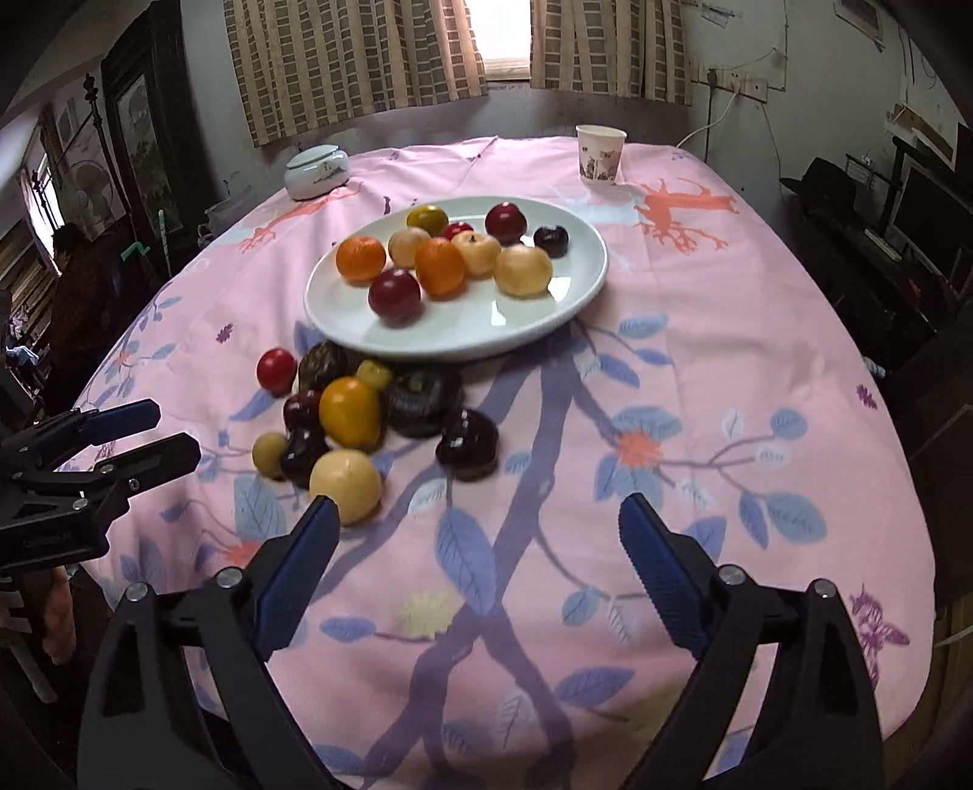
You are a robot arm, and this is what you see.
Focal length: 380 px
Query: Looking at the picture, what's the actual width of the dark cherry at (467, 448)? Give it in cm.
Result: 2.9
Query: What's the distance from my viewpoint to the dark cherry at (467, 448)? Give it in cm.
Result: 18.6
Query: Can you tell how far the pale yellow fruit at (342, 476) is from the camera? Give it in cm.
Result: 17.0
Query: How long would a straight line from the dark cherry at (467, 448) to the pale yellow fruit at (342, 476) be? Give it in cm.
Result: 6.4
